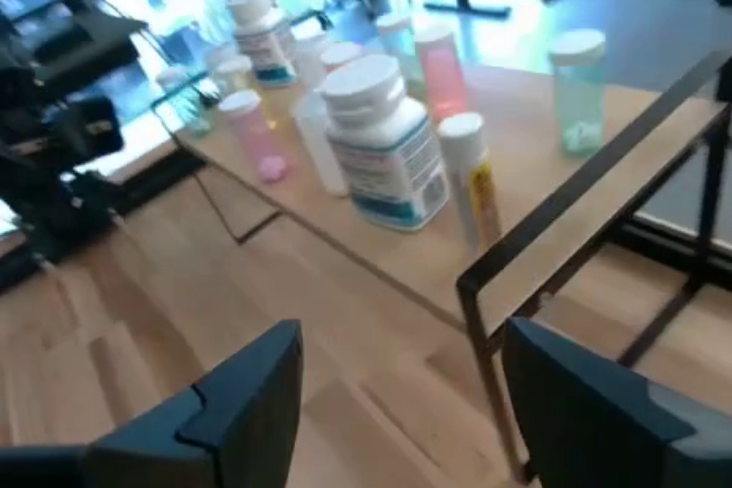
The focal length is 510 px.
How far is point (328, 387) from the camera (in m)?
0.409
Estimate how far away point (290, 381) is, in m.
0.091
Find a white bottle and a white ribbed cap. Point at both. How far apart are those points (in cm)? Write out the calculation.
White bottle: at (265, 41), depth ≈ 46.4 cm
White ribbed cap: at (251, 3), depth ≈ 45.0 cm
Difference across the image ≈ 3.0 cm
Depth difference = 46.4 − 45.0 = 1.4 cm
Straight-line distance = √(difference across the image² + depth difference²) = √(3.0² + 1.4²) = 3.3 cm
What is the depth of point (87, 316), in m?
0.577
